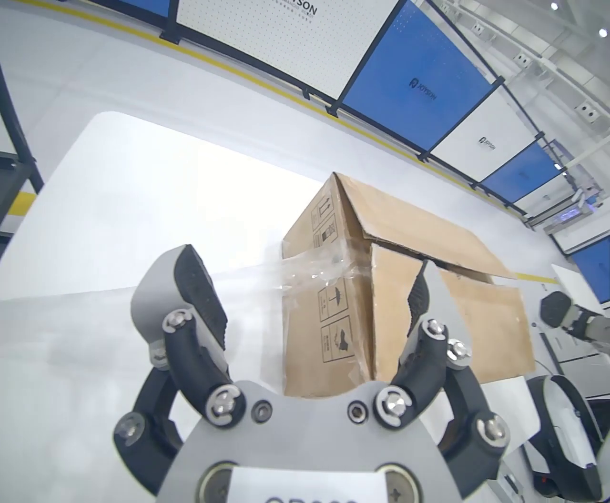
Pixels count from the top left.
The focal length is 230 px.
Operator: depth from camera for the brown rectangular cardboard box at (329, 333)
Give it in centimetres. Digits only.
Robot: 22.0
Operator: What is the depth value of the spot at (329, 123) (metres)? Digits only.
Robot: 2.153
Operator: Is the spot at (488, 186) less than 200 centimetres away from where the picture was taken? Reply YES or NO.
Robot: NO
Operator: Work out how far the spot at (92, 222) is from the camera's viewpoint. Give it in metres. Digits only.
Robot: 0.264
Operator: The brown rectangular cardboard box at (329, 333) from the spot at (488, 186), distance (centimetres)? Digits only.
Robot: 447.6
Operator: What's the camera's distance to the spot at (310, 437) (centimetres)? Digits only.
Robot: 5.2
